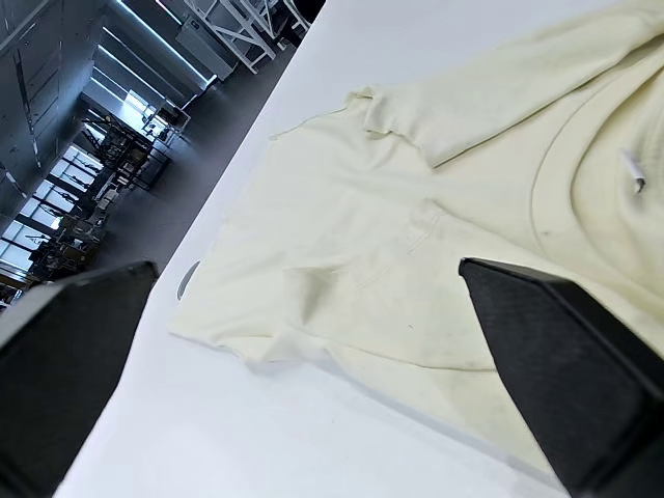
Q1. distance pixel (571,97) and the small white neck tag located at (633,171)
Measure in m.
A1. I get 0.08 m.

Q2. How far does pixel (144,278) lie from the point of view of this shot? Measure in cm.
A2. Looks like 9 cm.

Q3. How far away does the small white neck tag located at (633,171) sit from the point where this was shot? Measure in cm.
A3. That's 14 cm.

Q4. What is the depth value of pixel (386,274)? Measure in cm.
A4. Its depth is about 21 cm.

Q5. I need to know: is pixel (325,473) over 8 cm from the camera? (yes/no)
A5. Yes.

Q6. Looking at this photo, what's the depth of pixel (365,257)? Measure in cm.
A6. Roughly 24 cm.

